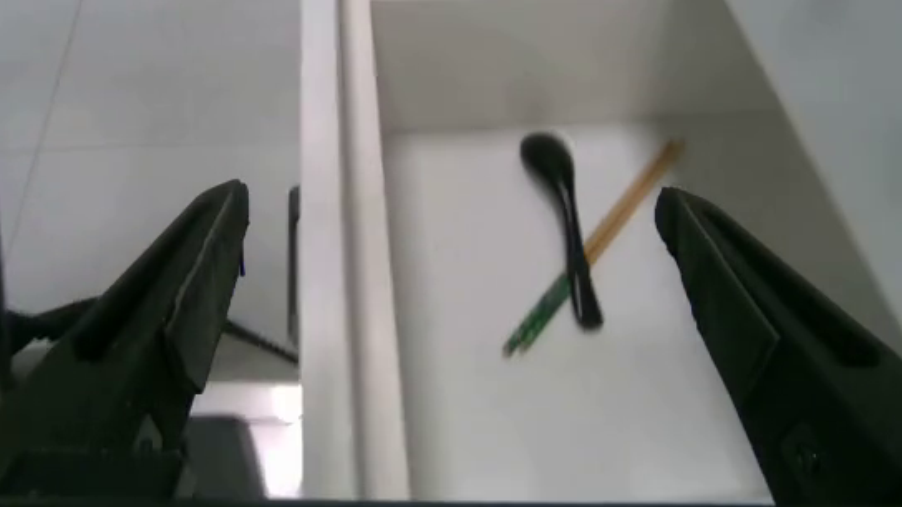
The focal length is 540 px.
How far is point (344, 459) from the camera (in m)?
0.200
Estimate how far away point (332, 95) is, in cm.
26.8
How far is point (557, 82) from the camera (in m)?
0.396
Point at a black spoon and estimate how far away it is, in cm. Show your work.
Position in the image: (544, 151)
Endpoints: (538, 133), (602, 322)
Span in the image = √((602 − 538)² + (322 − 133)²) = 200 px
Physical span ≈ 15.0 cm
Depth = focal length × physical span / span in the image = 540 × 15.0 / 200 = 40.5 cm
